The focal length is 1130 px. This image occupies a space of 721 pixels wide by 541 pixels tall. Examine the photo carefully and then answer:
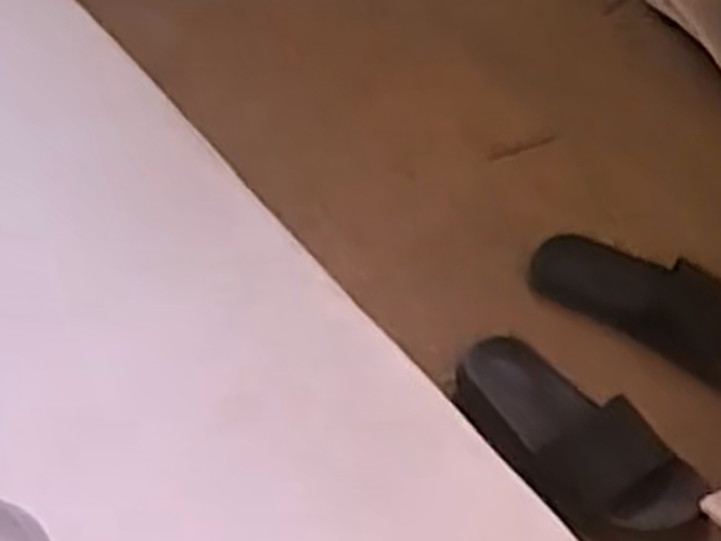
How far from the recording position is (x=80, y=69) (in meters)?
1.353

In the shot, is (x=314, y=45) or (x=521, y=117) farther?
(x=314, y=45)

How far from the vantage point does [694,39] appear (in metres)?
1.399

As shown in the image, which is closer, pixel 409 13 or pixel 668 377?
pixel 668 377

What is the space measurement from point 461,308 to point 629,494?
311mm

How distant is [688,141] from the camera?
1.208 meters

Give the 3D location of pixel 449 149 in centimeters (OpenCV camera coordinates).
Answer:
(10.4, -14.2, 132.7)

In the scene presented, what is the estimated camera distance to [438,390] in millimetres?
1079

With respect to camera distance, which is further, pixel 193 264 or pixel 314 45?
pixel 314 45

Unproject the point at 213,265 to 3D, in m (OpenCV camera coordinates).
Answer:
(-0.150, -0.005, 1.193)

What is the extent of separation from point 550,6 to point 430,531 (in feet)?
2.569

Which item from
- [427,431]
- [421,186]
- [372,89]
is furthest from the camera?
[372,89]

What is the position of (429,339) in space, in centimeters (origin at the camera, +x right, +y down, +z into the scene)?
(7.3, 7.3, 119.6)

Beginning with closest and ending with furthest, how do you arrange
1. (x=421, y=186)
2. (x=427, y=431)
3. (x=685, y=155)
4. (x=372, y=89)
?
(x=427, y=431) → (x=685, y=155) → (x=421, y=186) → (x=372, y=89)

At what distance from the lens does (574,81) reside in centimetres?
131.4

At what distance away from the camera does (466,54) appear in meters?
1.413

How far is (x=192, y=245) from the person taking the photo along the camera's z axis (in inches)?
47.95

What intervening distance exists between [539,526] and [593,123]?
1.683ft

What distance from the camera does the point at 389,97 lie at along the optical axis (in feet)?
4.749

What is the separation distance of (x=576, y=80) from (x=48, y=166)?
0.606 metres

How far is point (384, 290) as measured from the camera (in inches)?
49.52

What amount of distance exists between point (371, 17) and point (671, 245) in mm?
555

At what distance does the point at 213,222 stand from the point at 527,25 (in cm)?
49.1
